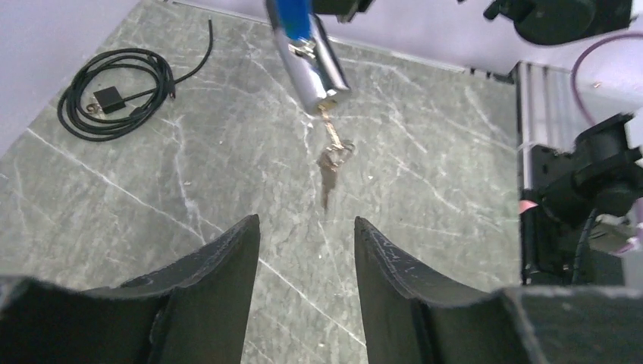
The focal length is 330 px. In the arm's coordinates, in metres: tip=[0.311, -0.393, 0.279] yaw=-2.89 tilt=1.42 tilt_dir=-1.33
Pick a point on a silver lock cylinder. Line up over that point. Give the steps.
Silver lock cylinder: at (315, 64)
Going straight down, the gripper lands at: (308, 314)
Gap right in the image ≈ 0.002 m
Gap up in the image ≈ 0.058 m
Image right, in the arm's axes = (cos(yaw), sin(yaw)) = (cos(-2.89), sin(-2.89)) = (-0.969, -0.249)
Image up, in the arm's axes = (-sin(yaw), cos(yaw)) = (0.249, -0.969)
Move = gap right · image right + gap up · image up = 0.002 · (-0.969, -0.249) + 0.058 · (0.249, -0.969) = (0.013, -0.057) m
Goal = tip + move = (0.311, -0.393) + (0.013, -0.057) = (0.324, -0.450) m
Distance to move = √(0.013² + (-0.057)²) = 0.058 m
Already lined up (within 0.02 m)? 0.058 ≥ 0.02, so no
